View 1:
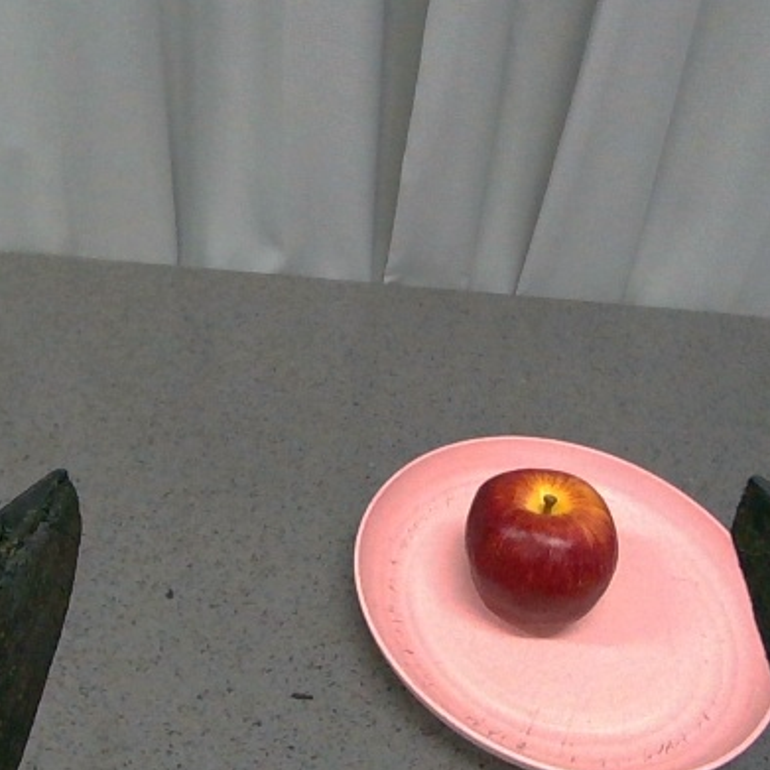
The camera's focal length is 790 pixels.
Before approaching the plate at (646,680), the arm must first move 153 millimeters to the right and 277 millimeters down.
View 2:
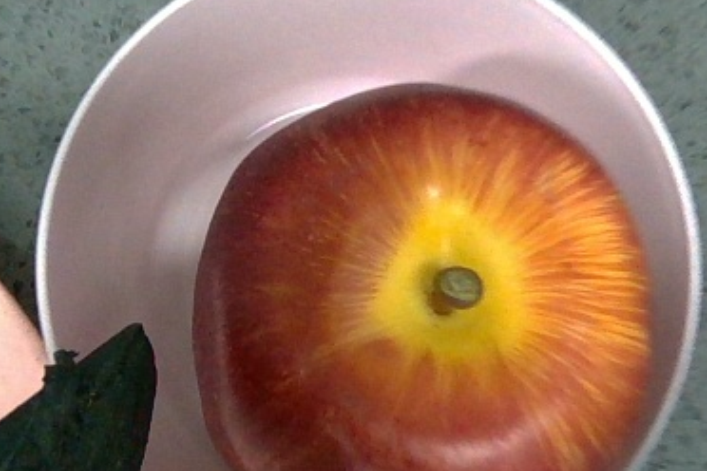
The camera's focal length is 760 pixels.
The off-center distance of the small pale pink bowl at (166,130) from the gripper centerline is 54 millimeters to the left.
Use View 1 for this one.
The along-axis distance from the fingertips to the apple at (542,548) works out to 206 millimeters.
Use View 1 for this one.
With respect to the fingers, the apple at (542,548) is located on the right.
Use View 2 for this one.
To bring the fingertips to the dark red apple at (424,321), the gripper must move 6 millimeters to the left, 3 millimeters up and 3 millimeters forward.
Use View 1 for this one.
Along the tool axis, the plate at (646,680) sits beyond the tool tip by 184 millimeters.
